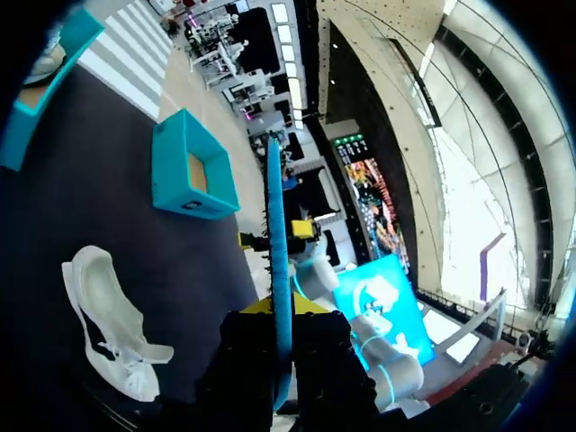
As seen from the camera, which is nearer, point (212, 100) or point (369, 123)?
point (212, 100)

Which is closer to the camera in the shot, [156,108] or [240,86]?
[156,108]

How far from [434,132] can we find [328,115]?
4.634 metres

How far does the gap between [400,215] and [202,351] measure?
6.907 m

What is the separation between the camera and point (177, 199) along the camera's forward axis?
1.478 ft

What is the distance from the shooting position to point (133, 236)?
1.104ft

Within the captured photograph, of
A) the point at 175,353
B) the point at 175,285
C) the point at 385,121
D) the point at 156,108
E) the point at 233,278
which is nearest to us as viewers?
the point at 175,353

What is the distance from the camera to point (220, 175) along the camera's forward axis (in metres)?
0.801

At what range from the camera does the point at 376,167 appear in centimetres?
654.8

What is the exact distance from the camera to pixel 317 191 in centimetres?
742.7

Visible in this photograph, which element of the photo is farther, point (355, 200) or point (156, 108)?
point (355, 200)

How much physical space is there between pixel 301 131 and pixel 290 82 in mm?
2489

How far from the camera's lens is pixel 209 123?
3.251 metres

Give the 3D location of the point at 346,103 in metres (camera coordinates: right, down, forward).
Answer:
(2.517, -4.898, 6.640)

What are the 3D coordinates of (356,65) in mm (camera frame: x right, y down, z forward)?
(2490, -5468, 4688)

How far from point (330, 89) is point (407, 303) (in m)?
8.207

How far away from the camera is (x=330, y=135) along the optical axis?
725.9 centimetres

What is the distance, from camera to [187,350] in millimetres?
363

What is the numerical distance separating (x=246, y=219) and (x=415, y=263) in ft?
18.237

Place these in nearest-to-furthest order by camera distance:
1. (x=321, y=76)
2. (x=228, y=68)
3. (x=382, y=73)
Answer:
(x=228, y=68)
(x=382, y=73)
(x=321, y=76)

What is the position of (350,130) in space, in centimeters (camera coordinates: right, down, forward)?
(270.4, -379.8, 703.7)

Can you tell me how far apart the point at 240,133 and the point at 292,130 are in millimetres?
2798

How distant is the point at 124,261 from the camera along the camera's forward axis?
289 millimetres
